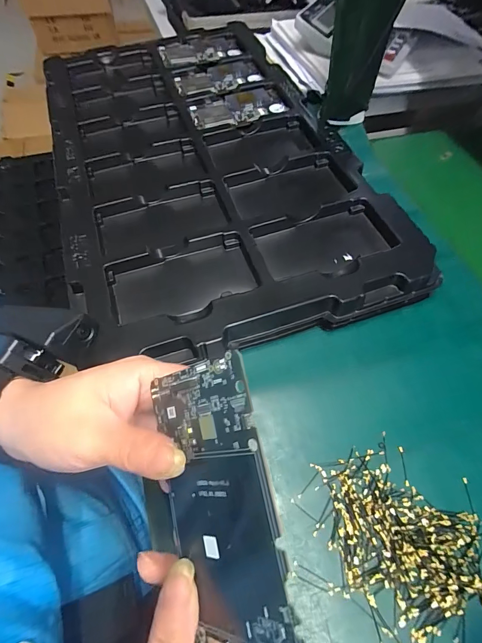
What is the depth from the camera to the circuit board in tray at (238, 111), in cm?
45.1
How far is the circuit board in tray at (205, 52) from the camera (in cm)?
52.9
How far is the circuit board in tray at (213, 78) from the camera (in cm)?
49.4
